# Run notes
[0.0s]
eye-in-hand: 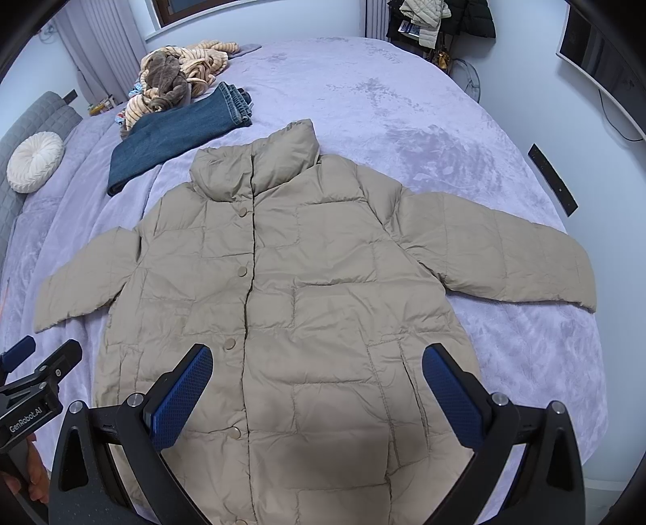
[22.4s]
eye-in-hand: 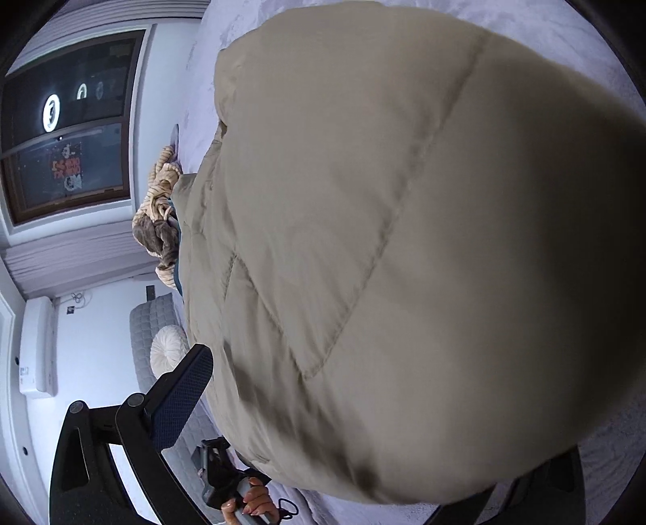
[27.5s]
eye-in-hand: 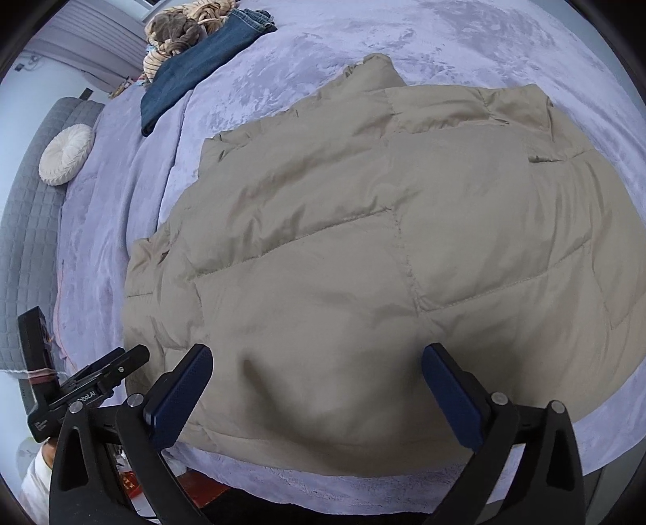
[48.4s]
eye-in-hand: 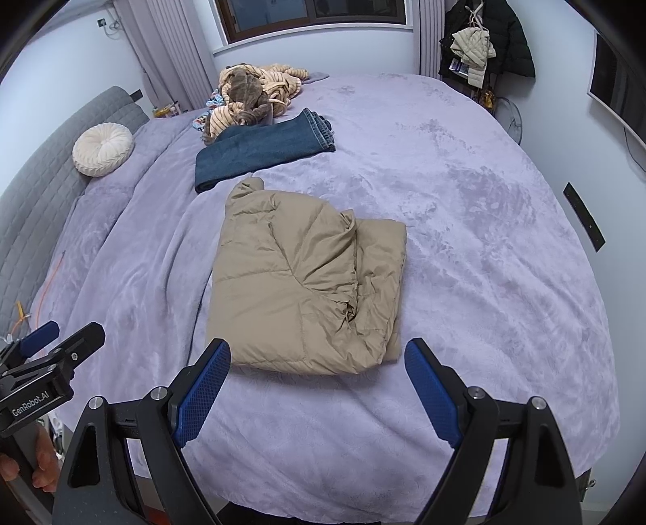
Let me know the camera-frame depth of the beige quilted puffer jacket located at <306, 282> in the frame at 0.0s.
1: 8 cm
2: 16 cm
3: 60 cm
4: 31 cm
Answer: 4: 31 cm
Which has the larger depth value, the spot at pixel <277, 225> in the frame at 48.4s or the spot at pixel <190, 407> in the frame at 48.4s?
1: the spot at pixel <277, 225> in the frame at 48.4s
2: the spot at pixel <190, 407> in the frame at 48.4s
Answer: 1: the spot at pixel <277, 225> in the frame at 48.4s
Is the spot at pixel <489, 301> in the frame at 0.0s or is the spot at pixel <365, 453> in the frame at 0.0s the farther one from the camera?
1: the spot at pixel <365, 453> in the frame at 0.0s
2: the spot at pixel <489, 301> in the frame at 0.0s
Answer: 2: the spot at pixel <489, 301> in the frame at 0.0s
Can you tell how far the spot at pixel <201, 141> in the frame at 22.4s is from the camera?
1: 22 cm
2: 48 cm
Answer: 2: 48 cm
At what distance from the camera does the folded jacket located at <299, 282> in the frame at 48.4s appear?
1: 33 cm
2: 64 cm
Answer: 1: 33 cm
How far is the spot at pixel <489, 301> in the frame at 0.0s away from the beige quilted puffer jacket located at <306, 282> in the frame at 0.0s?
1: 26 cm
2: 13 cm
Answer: 1: 26 cm
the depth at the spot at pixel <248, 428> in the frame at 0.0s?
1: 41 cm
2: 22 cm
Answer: 2: 22 cm
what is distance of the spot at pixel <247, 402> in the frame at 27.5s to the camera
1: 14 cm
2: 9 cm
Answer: 1: 14 cm
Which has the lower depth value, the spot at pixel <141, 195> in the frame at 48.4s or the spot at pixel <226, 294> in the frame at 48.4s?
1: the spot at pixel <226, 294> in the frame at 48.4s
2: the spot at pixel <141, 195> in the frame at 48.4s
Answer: 1: the spot at pixel <226, 294> in the frame at 48.4s
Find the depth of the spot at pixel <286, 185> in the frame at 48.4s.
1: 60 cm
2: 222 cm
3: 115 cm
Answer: 1: 60 cm
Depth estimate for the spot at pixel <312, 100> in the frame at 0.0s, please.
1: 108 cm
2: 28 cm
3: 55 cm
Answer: 3: 55 cm
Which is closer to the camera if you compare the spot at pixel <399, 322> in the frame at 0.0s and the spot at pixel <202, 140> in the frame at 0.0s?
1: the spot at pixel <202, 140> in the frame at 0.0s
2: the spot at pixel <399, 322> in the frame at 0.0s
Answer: 2: the spot at pixel <399, 322> in the frame at 0.0s
